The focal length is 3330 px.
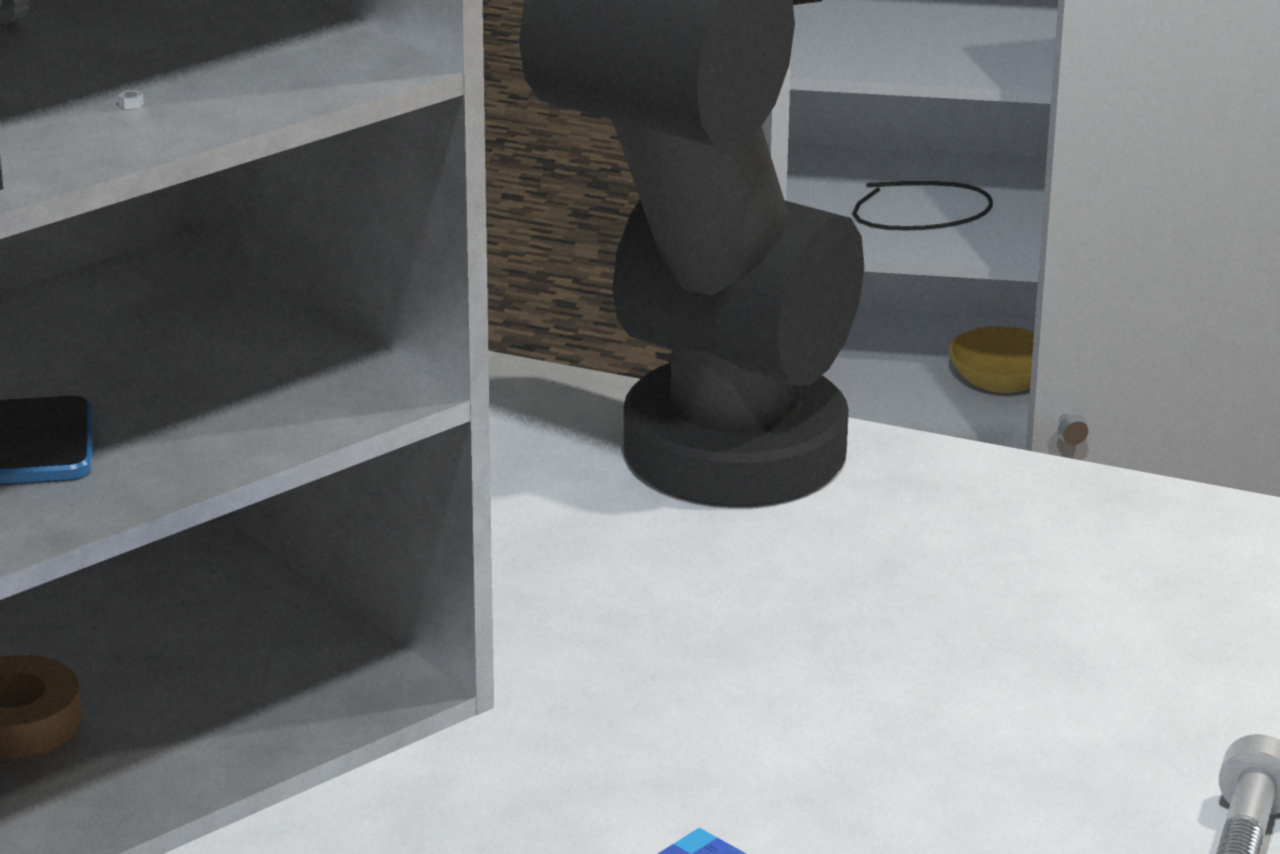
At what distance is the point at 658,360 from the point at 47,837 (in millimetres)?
2445

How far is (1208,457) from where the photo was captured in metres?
3.027

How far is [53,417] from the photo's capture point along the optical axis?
1.588 metres

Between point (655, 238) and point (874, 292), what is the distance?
149.7 centimetres

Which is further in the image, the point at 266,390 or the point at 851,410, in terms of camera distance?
the point at 851,410

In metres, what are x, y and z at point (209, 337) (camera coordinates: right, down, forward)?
(-0.217, -0.045, 1.679)

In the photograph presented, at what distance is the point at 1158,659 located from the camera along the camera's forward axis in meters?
1.763

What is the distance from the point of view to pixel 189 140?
4.822 ft

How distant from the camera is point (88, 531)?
1512 mm

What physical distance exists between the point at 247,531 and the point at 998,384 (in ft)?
4.661

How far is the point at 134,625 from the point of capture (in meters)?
1.764

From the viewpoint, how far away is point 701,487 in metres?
1.893

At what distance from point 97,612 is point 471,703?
0.218 m

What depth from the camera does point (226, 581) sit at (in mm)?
1803

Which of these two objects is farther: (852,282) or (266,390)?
(852,282)

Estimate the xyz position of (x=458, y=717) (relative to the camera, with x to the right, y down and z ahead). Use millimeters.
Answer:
(-93, 148, 1704)
